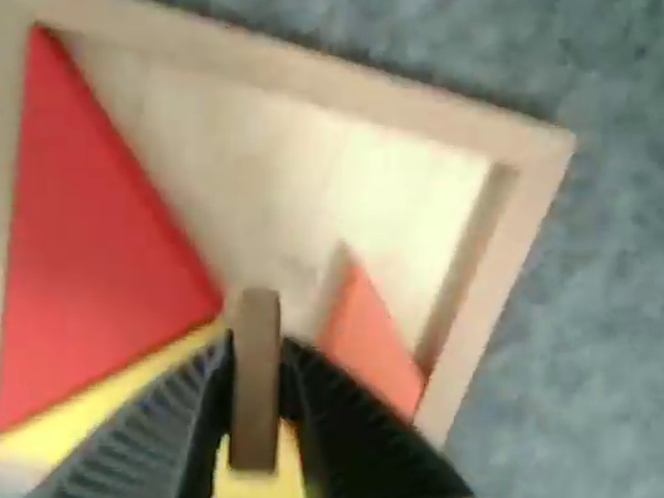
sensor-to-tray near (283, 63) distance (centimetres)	11
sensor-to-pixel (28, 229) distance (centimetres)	12
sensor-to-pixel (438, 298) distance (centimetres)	14
